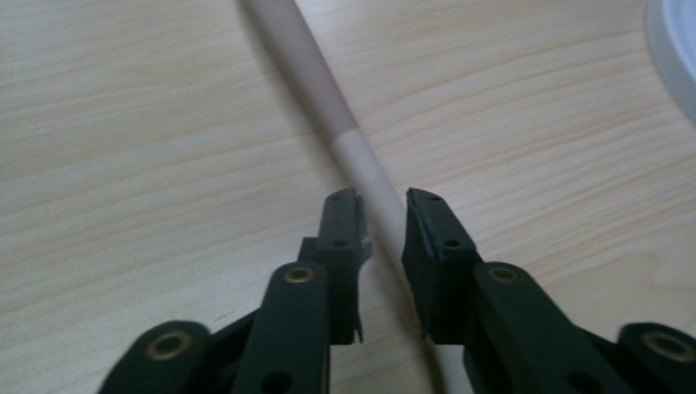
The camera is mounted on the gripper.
What depth would a depth sensor at the camera report for point 373,73? Answer in metres. Number only.
=> 0.174
What depth would a depth sensor at the camera report for point 499,50? Answer in metres. Number only.
=> 0.189
What depth would a depth sensor at the camera report for point 120,125? Answer in metres. Number only.
=> 0.150
What depth would a depth sensor at the camera report for point 141,169? Answer in metres. Number only.
=> 0.143
